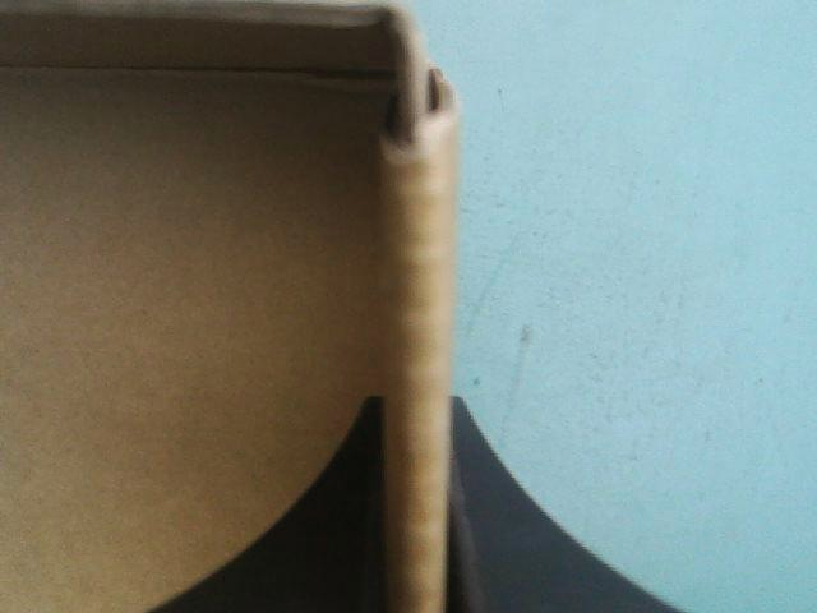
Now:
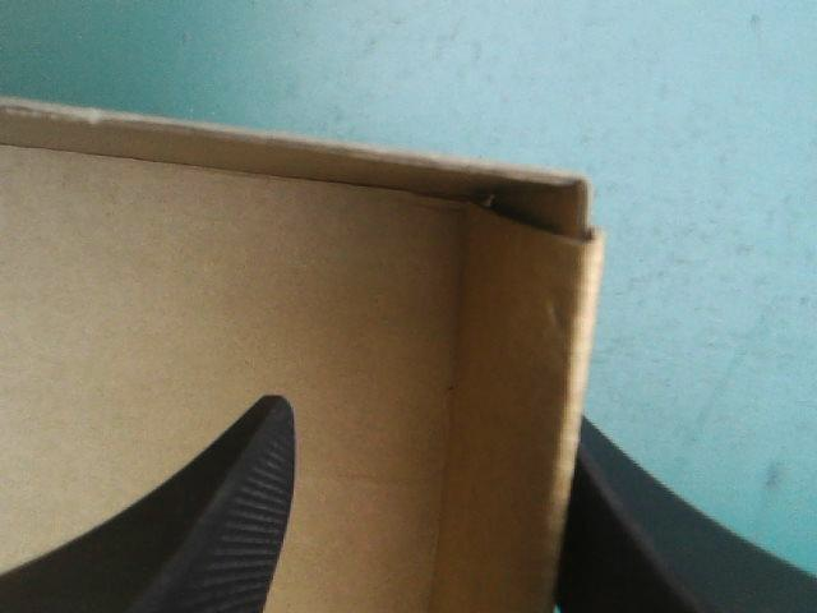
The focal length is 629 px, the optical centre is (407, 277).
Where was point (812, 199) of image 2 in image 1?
[533, 179]
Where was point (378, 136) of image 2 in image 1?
hidden
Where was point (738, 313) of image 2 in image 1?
[498, 237]
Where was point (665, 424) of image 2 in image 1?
[461, 298]
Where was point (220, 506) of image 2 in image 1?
on the gripper
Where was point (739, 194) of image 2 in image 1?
[495, 175]
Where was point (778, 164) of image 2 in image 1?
[514, 161]
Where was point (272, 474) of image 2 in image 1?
on the gripper
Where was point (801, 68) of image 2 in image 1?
[523, 115]
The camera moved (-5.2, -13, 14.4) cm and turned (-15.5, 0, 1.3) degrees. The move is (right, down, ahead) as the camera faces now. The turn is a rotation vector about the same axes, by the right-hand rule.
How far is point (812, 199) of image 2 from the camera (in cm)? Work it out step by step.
Match in image 1: (533, 179)
Lens distortion: small
Without the rotation = (533, 179) rotated by (15.5, 0, -1.3) degrees = (539, -11)
Shift in x = 539 − 812 = -273 px
Pixels from centre = 539 − 407 = 132 px
Depth = (focal length × move right − pixels from centre × move ahead) / shift = (629 × (-5.2) − 132 × 14.4) / (-273) = (-3270.8 − 1900.8) / (-273) = -5171.6 / (-273) = 18.9 cm
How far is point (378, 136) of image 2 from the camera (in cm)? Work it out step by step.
Match in image 1: hidden, so can't triangulate
Estimated depth ≈ 18.9 cm
